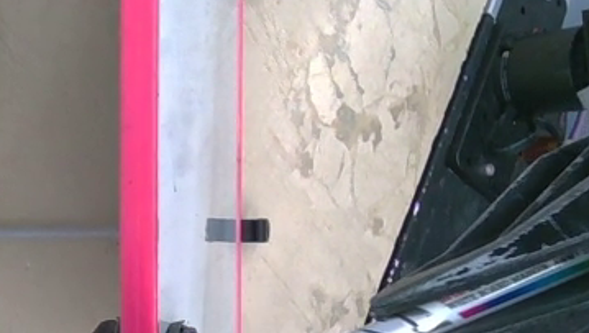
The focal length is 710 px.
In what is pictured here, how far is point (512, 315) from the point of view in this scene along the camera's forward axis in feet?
0.60

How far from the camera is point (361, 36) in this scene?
492mm

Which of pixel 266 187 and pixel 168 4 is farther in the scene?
pixel 266 187

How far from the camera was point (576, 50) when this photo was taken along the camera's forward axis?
1.783ft

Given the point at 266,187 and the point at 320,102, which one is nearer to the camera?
the point at 266,187

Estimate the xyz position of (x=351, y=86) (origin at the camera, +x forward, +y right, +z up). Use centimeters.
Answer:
(48.5, 3.6, 5.2)

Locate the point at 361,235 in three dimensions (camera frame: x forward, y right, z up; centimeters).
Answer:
(49.0, 4.4, -4.8)

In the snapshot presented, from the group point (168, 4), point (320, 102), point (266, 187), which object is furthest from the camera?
point (320, 102)

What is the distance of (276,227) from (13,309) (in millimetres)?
172

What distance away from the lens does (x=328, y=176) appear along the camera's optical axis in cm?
46.8

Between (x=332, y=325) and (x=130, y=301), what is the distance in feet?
1.21

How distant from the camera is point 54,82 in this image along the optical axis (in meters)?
0.34

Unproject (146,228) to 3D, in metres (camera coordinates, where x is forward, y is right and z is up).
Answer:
(0.112, -0.024, -0.010)

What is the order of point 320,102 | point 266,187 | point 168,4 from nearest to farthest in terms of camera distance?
point 168,4 < point 266,187 < point 320,102

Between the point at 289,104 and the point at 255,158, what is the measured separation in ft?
0.14

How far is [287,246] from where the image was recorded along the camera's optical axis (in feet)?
1.45

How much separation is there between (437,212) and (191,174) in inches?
15.94

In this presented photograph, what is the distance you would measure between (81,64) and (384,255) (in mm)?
258

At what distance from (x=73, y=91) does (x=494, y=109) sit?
35.4cm

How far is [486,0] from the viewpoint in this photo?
594 mm

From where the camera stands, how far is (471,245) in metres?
0.21

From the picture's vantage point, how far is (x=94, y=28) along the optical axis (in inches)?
13.86
